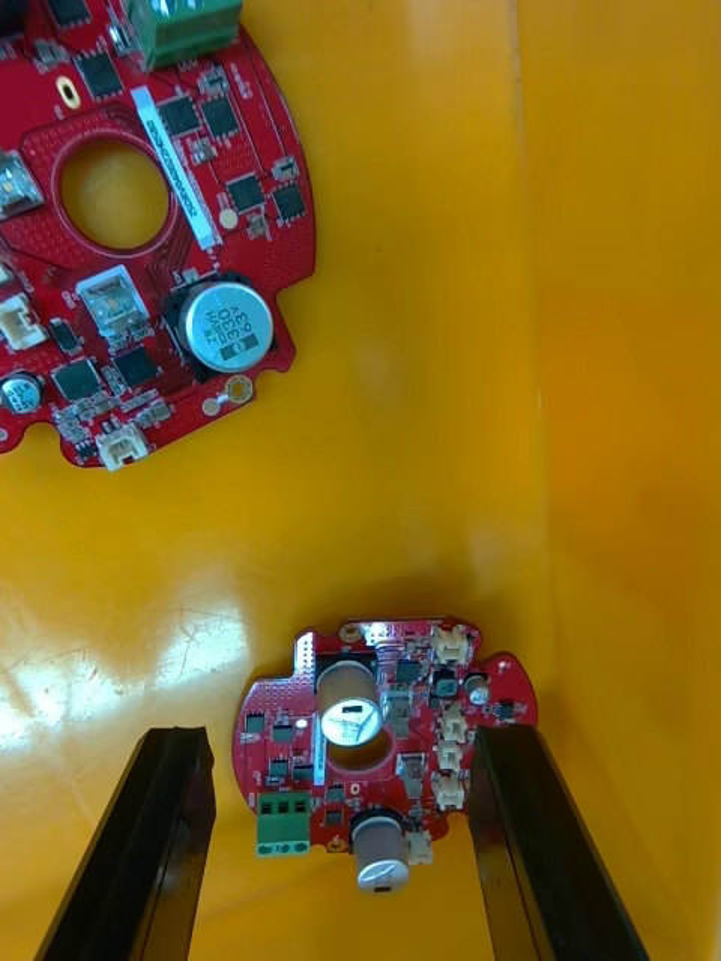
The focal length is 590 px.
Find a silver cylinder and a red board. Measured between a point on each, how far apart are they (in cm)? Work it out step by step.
Silver cylinder: pixel (382, 852), depth ≈ 17.6 cm
Red board: pixel (45, 259), depth ≈ 10.3 cm
Gap in the image plane ≈ 16.6 cm
Depth gap = 17.6 - 10.3 = 7.3 cm
Total distance = √(gap in the image plane² + depth gap²) = √(16.6² + 7.3²) = 18.1 cm
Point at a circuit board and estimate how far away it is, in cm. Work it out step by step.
Position in the image: (116, 358)
Opposite edges: (157, 69), (157, 448)
Size in the image = 448 - 69 = 379 px
Real size ≈ 6.9 cm
Depth = focal length × real size / size in the image = 590 × 6.9 / 379 = 10.7 cm
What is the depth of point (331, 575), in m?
0.158
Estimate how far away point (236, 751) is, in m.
0.169
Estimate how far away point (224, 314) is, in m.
0.103
